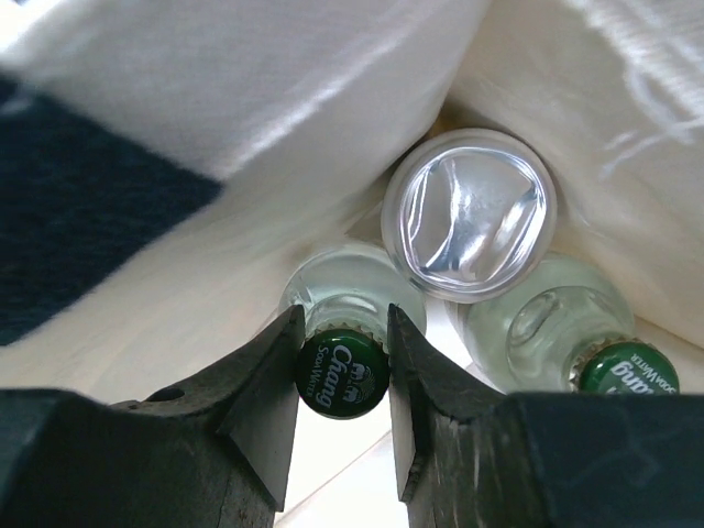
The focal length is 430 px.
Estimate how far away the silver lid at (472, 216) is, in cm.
13.4
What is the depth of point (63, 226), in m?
0.04
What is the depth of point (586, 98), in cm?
6.4
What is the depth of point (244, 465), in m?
0.08
